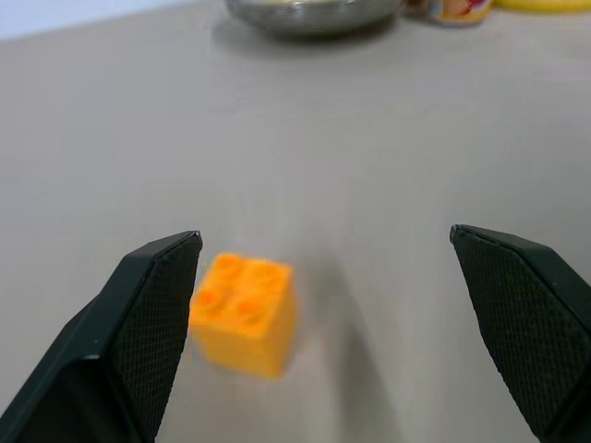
Which of the point at (296,313) and the point at (506,306) is at the front, depth-wise? The point at (506,306)
Let me know the depth of the point at (556,267). A rough figure will do. About 0.07 m
Give an estimate of the distance between the point at (506,306) and the point at (267,302). A rough figure will do. About 0.08 m
